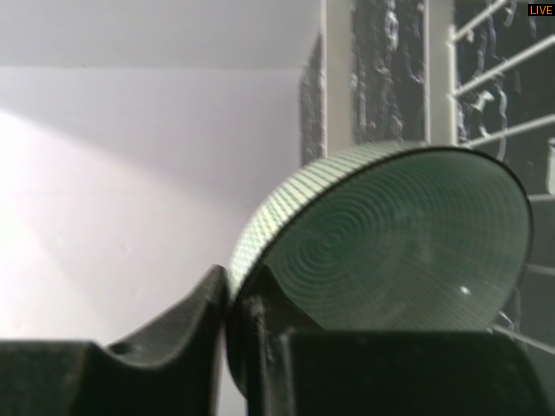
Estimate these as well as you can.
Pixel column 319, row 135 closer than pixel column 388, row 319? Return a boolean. False
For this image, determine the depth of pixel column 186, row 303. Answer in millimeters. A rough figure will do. That's 99 millimeters.
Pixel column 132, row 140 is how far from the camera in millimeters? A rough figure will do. Pixel column 132, row 140 sits about 937 millimeters away.
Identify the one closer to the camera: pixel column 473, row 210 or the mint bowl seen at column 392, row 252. Going with pixel column 473, row 210.
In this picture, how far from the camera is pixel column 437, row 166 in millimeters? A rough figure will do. The depth is 141 millimeters.
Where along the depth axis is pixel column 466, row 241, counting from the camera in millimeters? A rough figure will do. About 160 millimeters from the camera.
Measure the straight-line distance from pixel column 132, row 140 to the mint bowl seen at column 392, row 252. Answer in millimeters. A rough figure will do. Somewhere around 874 millimeters.
